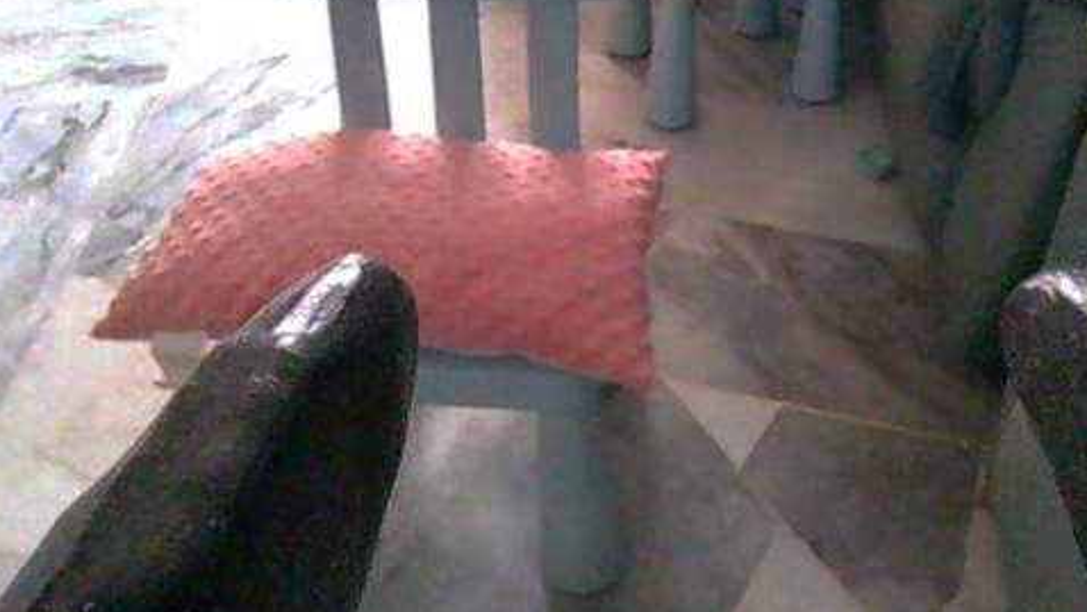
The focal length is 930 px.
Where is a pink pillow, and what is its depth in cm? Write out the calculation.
Location: (517, 240)
Edges: (159, 235), (645, 268)
Size in the image = √((645 − 159)² + (268 − 235)²) = 487 px
Real size ≈ 39.7 cm
Depth = focal length × real size ÷ size in the image = 930 × 39.7 ÷ 487 = 75.8 cm
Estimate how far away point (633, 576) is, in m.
0.909
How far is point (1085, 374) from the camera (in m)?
0.085
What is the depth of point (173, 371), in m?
0.722
